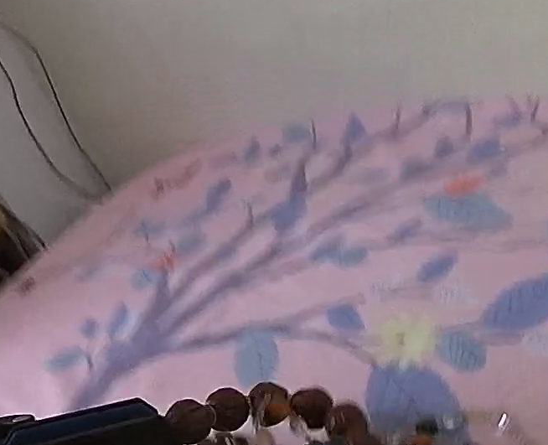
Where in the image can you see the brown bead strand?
(235, 406)

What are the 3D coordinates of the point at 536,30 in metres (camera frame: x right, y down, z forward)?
(0.195, -0.160, 0.346)

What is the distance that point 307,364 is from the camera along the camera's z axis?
0.771ft

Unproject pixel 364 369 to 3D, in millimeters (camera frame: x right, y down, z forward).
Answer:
(40, 64, 216)

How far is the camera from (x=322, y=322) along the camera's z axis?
257mm

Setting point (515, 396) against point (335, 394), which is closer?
point (515, 396)

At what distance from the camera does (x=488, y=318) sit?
0.686ft

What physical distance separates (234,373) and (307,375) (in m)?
0.04

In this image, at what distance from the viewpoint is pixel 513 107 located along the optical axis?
1.268 ft

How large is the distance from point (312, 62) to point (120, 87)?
0.29 meters

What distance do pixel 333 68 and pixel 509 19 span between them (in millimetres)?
174

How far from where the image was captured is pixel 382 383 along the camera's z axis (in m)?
0.20

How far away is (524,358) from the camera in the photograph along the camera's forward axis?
0.18 m

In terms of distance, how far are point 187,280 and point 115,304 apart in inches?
2.69

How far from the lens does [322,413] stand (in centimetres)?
17.2

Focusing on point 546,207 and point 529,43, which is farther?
point 529,43

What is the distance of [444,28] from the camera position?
39.1 centimetres

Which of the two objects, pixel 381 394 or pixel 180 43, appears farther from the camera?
pixel 180 43
